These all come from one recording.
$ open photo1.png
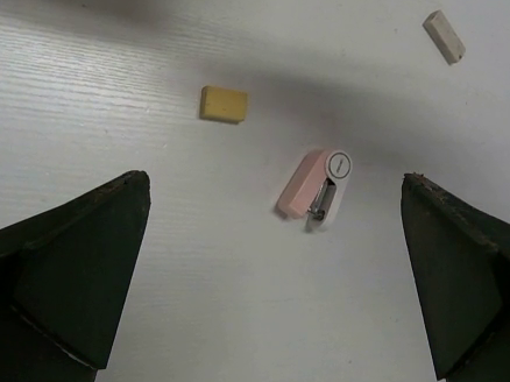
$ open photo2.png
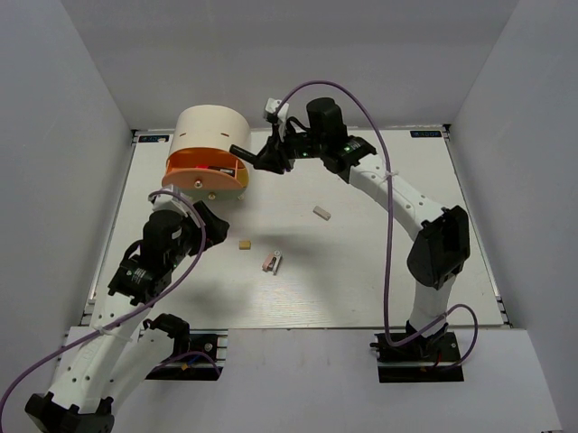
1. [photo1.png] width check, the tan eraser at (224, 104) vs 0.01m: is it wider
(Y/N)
Y
